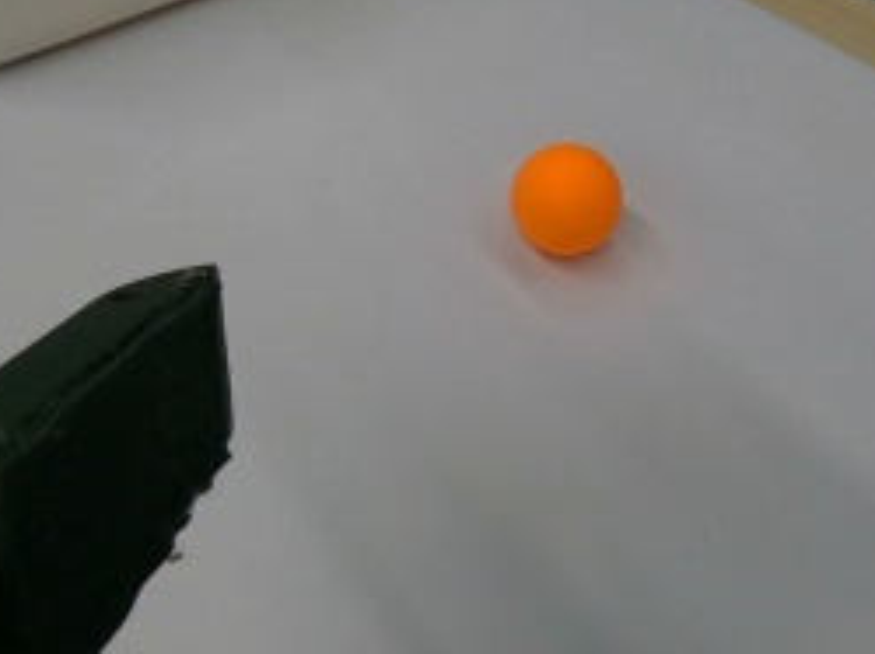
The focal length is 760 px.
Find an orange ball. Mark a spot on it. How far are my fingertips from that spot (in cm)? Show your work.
Where the fingertips would meet: at (580, 278), depth ≈ 11.2 cm
Orange ball: at (565, 190), depth ≈ 25.6 cm
Forward = object depth - fingertip depth = 25.6 - 11.2 = 14.4 cm
Right of the fingertips ≈ 0.6 cm
Down from the fingertips ≈ -2.1 cm
Total distance = √(forward² + right² + down²) = √(14.4² + 0.6² + (-2.1)²) = 14.6 cm
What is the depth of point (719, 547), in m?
0.212
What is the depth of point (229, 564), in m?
0.205
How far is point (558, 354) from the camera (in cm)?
25.3
